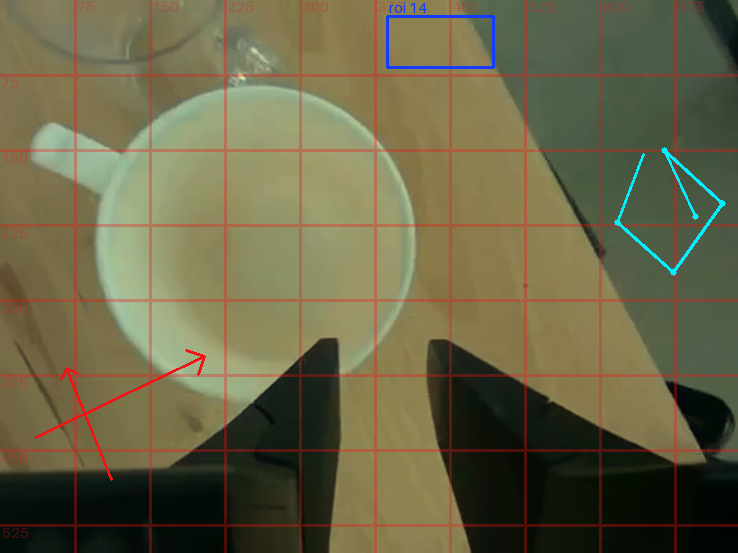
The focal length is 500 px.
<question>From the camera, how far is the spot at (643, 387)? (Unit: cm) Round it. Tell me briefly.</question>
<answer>The spot at (643, 387) sits about 24 cm away.</answer>
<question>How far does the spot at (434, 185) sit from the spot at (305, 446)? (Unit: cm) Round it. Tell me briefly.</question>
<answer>Around 19 cm, point to point.</answer>
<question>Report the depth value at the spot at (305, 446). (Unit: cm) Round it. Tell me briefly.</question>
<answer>About 6 cm.</answer>
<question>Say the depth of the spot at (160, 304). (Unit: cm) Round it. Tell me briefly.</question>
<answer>About 14 cm from the camera.</answer>
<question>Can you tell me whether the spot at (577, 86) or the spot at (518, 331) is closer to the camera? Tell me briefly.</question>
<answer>It's the spot at (518, 331).</answer>
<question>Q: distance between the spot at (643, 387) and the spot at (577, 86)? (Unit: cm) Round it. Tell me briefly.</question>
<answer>~122 cm</answer>
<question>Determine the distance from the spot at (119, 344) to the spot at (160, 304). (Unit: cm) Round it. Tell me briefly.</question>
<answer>Around 26 cm.</answer>
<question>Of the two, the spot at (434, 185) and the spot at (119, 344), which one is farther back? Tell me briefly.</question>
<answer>The spot at (119, 344) is the more distant one.</answer>
